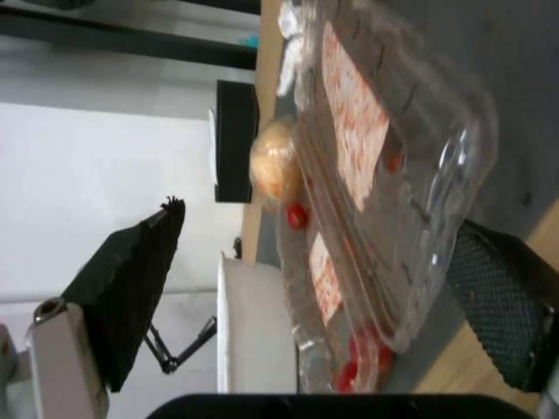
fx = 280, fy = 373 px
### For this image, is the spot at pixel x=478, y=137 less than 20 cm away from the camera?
yes

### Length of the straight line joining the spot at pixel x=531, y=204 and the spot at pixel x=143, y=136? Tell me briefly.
84.3 cm

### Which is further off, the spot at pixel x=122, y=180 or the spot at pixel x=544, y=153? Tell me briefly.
I'd go with the spot at pixel x=122, y=180.

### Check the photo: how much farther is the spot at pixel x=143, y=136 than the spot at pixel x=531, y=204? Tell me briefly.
About 67.9 cm.

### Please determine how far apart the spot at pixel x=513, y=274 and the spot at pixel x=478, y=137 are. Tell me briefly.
They're about 6.2 cm apart.

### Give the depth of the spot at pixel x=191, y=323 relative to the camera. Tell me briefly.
Around 114.8 cm.

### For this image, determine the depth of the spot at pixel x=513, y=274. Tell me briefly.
7.6 cm from the camera.

